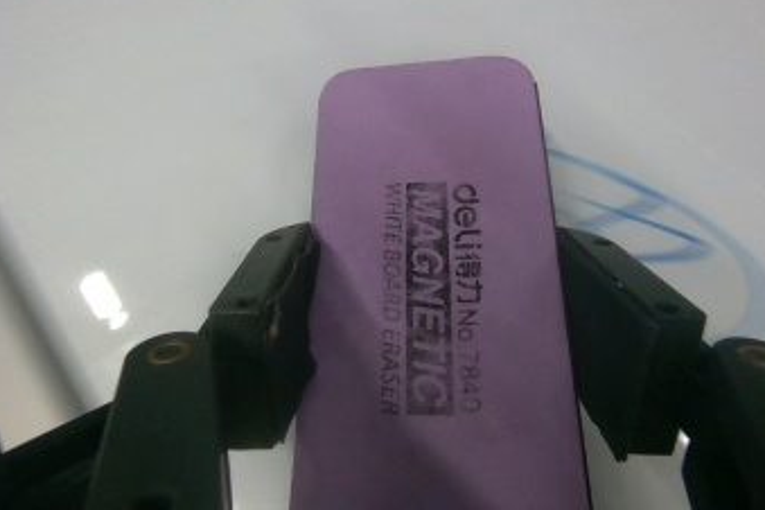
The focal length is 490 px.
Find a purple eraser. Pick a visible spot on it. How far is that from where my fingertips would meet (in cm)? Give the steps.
Where the fingertips would meet: at (421, 267), depth ≈ 11.2 cm
Purple eraser: at (438, 414), depth ≈ 7.7 cm
Ahead = object depth - fingertip depth = 7.7 - 11.2 = -3.5 cm
Right of the fingertips ≈ 0.0 cm
Down from the fingertips ≈ 2.1 cm
Straight-line distance = sqrt(ahead^2 + right^2 + down^2) = sqrt((-3.5)^2 + 0.0^2 + 2.1^2) = 4.1 cm
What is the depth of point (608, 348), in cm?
7.2
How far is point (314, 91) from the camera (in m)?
0.153
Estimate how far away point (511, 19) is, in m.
0.159
